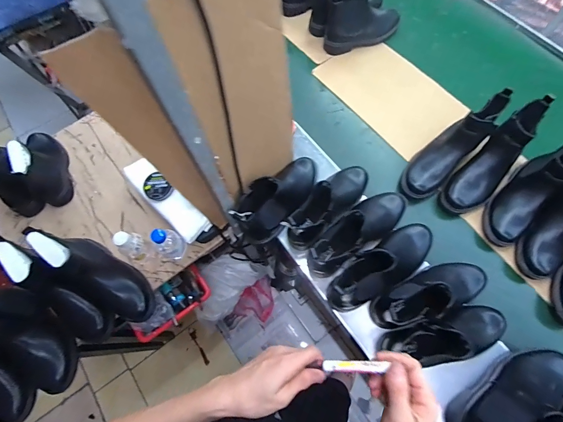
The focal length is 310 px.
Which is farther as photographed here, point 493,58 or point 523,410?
point 493,58

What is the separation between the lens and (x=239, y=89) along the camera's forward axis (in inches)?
16.28

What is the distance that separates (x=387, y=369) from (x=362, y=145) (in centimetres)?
63.3

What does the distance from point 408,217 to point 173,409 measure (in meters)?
0.644

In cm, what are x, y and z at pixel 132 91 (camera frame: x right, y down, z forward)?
(-16.5, -13.2, 34.0)

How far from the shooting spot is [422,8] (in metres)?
1.087

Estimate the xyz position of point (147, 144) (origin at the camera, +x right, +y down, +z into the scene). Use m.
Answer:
(-0.182, -0.090, 0.420)

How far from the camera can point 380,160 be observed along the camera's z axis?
0.833 m

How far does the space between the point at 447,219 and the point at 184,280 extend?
712mm

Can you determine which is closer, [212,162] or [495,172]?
[212,162]

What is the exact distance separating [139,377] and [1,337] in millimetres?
889

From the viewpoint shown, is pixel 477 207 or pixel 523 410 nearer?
pixel 523 410

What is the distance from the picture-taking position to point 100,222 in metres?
0.840

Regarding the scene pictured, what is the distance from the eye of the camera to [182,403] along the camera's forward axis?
35.5 cm

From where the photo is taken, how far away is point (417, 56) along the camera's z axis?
104.0 cm

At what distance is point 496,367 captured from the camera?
1.943 feet

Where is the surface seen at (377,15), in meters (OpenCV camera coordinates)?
(0.289, -0.586, 0.928)

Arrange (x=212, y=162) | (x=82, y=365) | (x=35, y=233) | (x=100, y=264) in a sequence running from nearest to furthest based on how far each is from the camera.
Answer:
(x=212, y=162)
(x=35, y=233)
(x=100, y=264)
(x=82, y=365)

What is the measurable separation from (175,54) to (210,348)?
1361 mm

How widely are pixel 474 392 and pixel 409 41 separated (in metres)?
1.012

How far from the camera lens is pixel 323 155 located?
810 millimetres

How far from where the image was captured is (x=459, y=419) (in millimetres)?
548

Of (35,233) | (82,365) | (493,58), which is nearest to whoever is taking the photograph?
(35,233)
